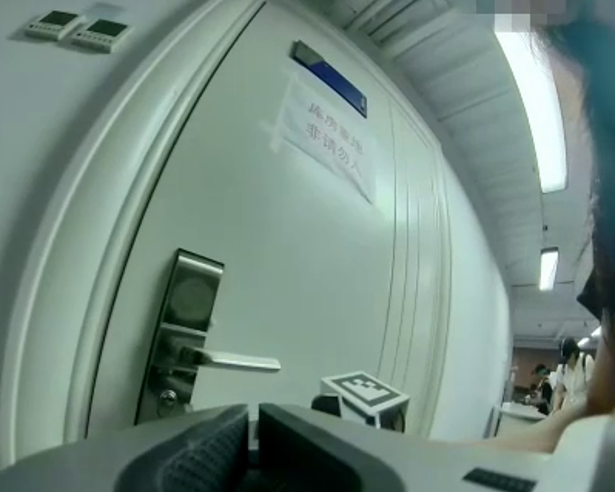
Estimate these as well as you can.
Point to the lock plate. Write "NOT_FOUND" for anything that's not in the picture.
(185, 332)
